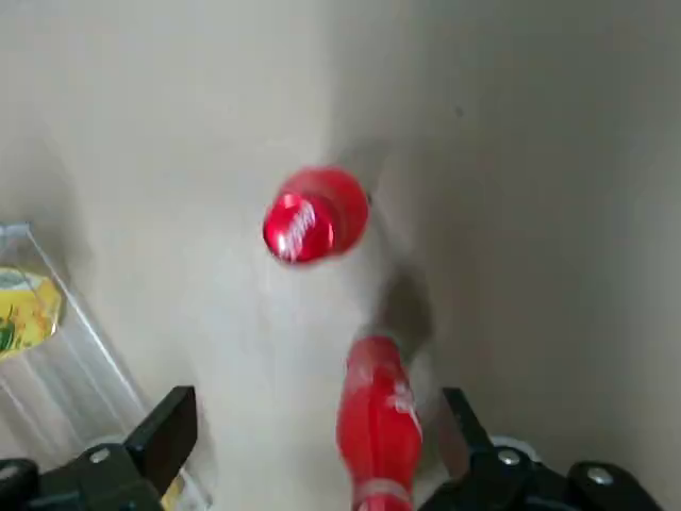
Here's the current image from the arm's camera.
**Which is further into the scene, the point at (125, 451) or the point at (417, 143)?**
The point at (417, 143) is more distant.

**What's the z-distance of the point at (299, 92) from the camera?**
31.5 cm, roughly.

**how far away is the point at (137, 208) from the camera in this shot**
It's about 34.1 cm away.

